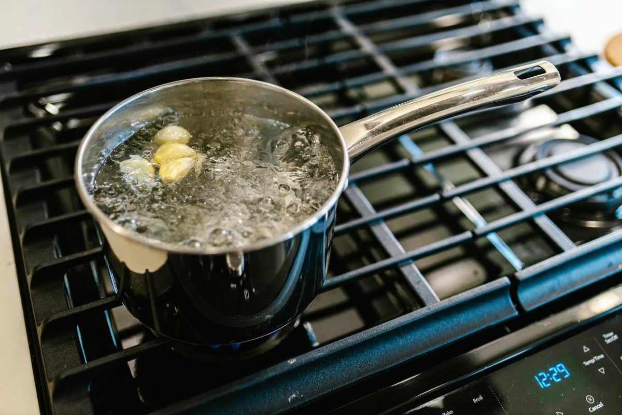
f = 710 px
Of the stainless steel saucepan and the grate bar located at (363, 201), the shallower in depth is the stainless steel saucepan.
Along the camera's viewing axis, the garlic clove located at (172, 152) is 469 mm out.
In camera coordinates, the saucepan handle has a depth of 474 mm.
